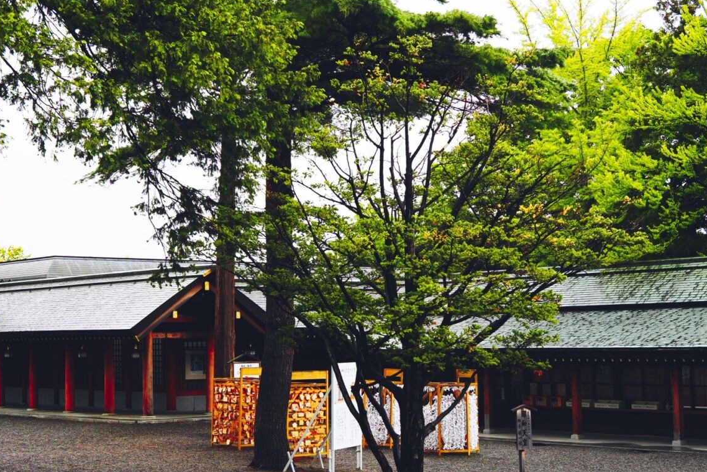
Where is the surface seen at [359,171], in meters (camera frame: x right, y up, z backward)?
(0.08, 0.87, -12.66)

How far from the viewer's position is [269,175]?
13810 millimetres

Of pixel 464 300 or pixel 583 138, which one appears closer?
pixel 464 300

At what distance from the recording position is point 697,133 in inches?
1289

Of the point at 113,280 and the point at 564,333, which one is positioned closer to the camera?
the point at 564,333

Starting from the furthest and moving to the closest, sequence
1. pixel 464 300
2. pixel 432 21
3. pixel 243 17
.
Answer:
1. pixel 432 21
2. pixel 243 17
3. pixel 464 300

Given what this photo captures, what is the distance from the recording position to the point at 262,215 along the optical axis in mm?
12490

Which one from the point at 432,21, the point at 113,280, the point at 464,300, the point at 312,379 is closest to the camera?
the point at 464,300

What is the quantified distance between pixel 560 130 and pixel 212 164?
2562 centimetres

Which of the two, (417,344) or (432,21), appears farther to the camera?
(432,21)

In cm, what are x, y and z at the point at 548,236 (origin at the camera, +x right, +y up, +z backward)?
(253, 0, -1224)

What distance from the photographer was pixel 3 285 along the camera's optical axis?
38.6m

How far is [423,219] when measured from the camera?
12.0 m

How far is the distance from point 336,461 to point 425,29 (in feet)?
28.9

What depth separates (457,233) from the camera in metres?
11.5

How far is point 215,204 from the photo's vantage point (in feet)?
44.3

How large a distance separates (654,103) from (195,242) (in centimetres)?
2265

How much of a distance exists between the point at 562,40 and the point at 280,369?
25.1 m

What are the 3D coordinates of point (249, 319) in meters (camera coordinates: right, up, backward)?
(-3.34, -2.69, -29.74)

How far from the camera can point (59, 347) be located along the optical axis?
108 feet

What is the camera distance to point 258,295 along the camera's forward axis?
31.3 m

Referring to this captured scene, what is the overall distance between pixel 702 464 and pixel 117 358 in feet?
64.0

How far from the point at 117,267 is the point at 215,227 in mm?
40337
